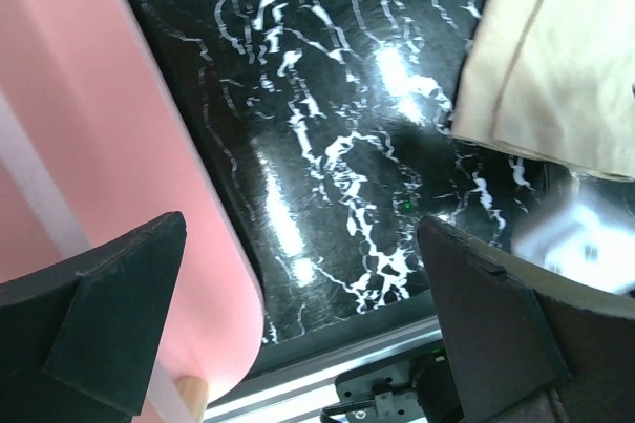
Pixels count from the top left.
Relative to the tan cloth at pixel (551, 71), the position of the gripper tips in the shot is lower.
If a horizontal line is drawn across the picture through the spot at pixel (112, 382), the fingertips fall above it.
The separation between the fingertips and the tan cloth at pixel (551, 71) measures 269 mm.
